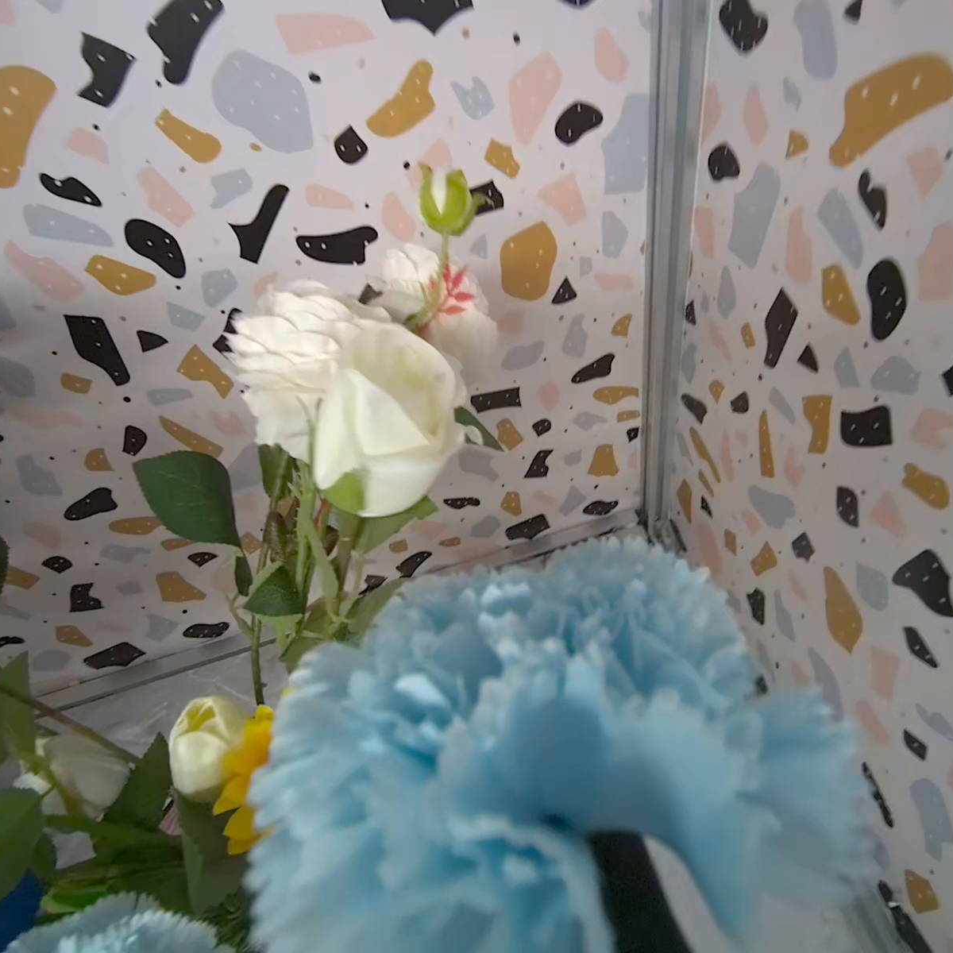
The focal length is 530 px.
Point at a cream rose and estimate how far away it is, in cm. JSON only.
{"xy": [390, 431], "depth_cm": 15.4}
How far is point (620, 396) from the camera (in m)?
0.607
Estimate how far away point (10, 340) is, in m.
0.403
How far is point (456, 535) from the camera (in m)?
0.668
